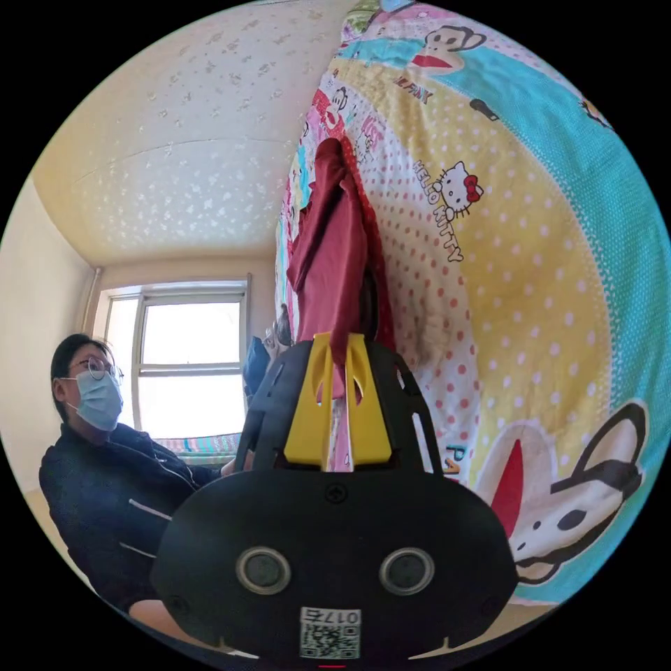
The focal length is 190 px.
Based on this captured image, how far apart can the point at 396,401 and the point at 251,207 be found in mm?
1805

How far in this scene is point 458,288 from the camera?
14.6 cm

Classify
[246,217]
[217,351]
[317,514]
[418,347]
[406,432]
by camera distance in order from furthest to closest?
1. [217,351]
2. [246,217]
3. [418,347]
4. [406,432]
5. [317,514]

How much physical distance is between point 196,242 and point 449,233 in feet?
7.31

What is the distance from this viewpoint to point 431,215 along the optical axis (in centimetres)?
15.9

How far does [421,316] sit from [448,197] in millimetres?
123

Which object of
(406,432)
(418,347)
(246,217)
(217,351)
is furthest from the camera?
(217,351)

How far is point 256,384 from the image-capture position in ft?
3.22

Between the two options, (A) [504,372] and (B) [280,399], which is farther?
(A) [504,372]

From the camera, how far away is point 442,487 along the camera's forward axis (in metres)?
0.04

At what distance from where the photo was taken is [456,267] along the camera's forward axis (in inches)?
5.72

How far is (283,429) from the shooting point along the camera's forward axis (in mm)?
67

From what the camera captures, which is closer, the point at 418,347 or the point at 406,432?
the point at 406,432

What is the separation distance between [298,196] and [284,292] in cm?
57.7

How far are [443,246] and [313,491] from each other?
20.0cm

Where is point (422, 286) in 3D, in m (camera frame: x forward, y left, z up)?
(0.186, -0.089, 0.058)

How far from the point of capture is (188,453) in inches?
51.78

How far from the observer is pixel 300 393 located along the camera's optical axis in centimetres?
8.0

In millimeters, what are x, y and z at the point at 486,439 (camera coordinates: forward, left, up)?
(116, -119, -77)

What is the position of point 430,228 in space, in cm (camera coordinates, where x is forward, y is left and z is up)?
(16.3, -9.5, 11.4)

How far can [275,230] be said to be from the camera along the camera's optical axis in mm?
1624

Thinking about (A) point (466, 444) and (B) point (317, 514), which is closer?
(B) point (317, 514)

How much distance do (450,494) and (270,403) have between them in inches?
2.87
